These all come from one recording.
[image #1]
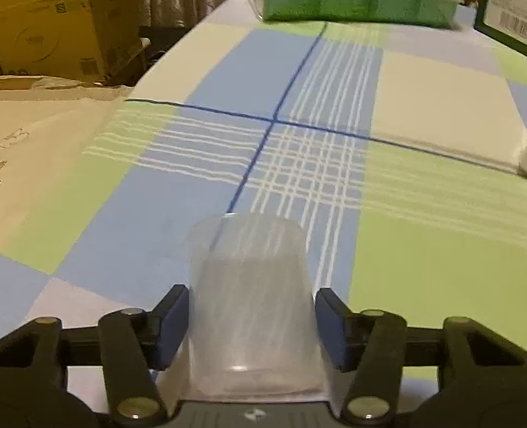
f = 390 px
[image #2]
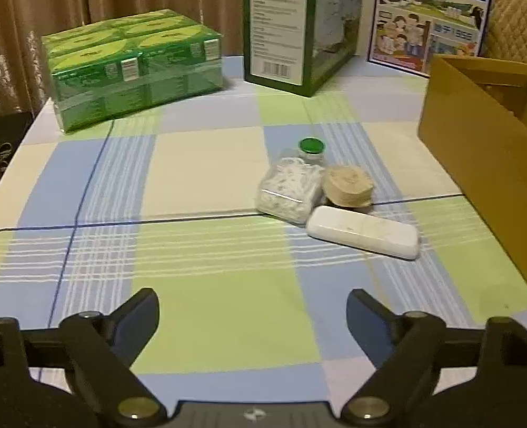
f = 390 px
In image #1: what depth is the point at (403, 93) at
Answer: 323 mm
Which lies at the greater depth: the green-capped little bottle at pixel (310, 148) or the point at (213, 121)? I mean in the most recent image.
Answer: the point at (213, 121)
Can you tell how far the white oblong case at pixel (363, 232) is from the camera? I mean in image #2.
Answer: 372 mm
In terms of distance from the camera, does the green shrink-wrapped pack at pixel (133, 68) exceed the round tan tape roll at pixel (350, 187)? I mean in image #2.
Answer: yes
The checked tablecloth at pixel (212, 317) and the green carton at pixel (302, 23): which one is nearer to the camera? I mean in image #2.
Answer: the checked tablecloth
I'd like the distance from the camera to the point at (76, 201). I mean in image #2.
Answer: 413 mm
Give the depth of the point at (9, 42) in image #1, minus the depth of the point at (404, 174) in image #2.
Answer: 425 mm
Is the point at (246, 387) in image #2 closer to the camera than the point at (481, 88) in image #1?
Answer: yes
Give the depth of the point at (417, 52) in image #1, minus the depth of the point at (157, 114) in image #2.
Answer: -172 mm
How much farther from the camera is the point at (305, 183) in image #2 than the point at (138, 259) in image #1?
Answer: 210 mm
